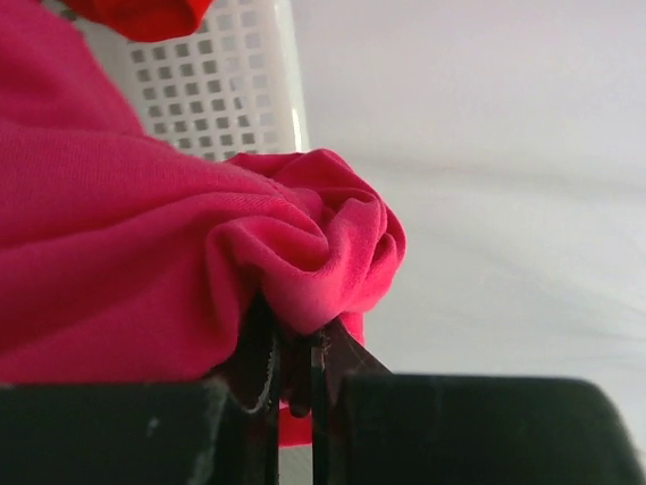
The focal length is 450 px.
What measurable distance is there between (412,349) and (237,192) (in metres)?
0.506

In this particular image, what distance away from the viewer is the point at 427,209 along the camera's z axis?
15.24 inches

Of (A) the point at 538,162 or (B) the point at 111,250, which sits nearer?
(B) the point at 111,250

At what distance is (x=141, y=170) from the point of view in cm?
10.9

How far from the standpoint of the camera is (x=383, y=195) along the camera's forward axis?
0.394 metres

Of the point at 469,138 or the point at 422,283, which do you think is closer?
the point at 469,138

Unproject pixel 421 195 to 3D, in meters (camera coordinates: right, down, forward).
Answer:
(0.083, -0.039, 0.377)

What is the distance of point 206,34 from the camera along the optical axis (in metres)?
0.235

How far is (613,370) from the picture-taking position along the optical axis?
1.501 ft

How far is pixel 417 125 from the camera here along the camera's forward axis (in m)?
0.329

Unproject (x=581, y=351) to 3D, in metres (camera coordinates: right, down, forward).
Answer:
(0.262, 0.110, 0.452)

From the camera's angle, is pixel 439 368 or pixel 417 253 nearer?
pixel 417 253

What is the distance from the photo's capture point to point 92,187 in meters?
0.105

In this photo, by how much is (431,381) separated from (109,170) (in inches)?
3.85

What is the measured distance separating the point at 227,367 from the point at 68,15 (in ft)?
0.746

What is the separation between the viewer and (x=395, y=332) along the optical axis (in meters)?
0.563

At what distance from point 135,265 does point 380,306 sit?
44.1 cm

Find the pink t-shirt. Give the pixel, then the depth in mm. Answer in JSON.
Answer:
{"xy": [117, 235], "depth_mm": 106}
